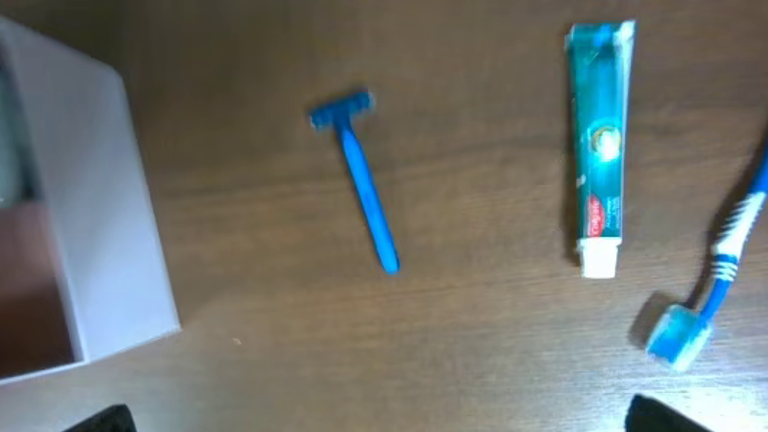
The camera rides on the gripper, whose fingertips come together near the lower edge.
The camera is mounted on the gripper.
Question: Determine if the blue razor @ column 334, row 114 is positioned left of the end effector.
Answer: Yep.

Question: To line the hand up with the green toothpaste tube, how far left or right, and how far up or down?
Answer: Right 13.8cm, up 7.3cm.

